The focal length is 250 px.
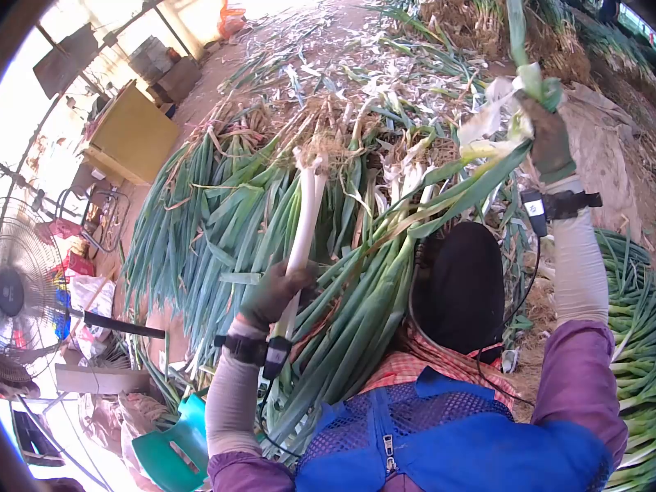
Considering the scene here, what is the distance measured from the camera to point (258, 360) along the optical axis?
34.2cm

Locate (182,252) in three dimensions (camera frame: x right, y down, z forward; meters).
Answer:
(-0.506, 0.019, 0.773)

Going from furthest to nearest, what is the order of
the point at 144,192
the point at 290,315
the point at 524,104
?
1. the point at 144,192
2. the point at 290,315
3. the point at 524,104

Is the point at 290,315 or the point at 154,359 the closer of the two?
the point at 290,315

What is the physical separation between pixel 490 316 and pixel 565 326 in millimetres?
229

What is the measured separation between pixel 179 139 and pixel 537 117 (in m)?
2.266

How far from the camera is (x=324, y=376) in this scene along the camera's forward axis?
43.0cm

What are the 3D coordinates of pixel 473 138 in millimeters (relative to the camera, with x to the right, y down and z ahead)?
(245, -187, 353)

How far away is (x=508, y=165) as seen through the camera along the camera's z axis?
30.0 centimetres

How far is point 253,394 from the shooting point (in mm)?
335

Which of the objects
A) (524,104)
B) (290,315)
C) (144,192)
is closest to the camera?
(524,104)

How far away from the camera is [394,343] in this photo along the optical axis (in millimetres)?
515

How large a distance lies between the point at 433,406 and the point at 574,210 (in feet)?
1.027

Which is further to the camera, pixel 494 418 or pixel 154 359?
pixel 154 359

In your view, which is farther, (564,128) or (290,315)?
(290,315)

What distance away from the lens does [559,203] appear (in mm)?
225

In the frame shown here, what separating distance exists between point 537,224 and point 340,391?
1.379ft

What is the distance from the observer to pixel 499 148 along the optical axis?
1.013 feet

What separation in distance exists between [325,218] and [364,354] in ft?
1.390

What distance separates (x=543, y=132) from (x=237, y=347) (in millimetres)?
518

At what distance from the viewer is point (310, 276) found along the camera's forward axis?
394mm

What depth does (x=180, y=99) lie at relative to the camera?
1.910 meters

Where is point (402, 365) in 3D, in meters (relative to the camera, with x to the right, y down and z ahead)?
(0.137, 0.224, 0.420)
